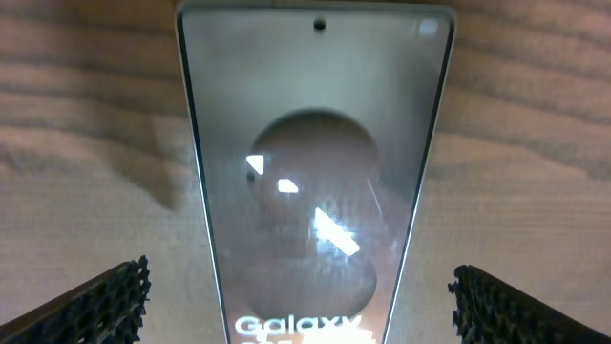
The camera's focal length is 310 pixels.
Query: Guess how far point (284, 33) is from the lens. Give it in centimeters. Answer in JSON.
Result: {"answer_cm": 8.7}
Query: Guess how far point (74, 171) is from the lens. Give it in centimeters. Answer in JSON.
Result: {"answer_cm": 10.7}
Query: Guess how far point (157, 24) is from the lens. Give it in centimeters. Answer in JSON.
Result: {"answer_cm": 8.9}
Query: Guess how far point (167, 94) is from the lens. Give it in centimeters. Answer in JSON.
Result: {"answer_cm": 9.8}
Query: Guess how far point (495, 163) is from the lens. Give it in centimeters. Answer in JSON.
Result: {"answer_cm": 12.2}
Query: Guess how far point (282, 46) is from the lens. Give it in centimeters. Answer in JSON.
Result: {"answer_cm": 8.9}
